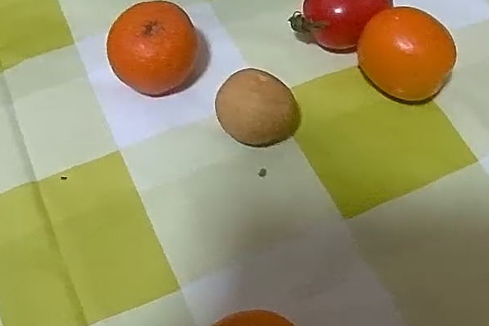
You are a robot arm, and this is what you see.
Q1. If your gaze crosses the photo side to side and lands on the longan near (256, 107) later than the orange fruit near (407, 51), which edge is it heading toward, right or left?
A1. Left.

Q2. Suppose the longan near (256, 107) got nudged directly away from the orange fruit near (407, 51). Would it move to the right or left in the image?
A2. Left.

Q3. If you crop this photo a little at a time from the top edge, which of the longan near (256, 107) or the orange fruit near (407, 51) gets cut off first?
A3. The orange fruit.

